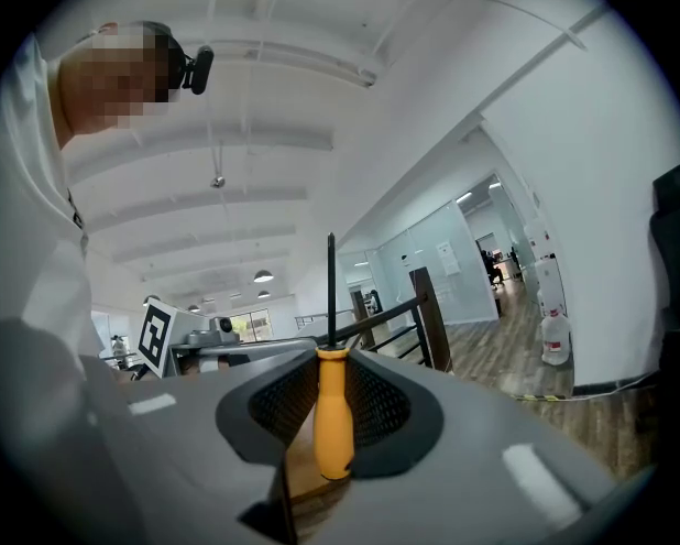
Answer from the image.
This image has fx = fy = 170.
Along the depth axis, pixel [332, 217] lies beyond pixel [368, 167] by 1.05m.
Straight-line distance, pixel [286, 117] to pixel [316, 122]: 0.49m.
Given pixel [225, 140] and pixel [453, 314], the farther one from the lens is pixel [453, 314].
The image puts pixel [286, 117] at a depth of 1.83m.
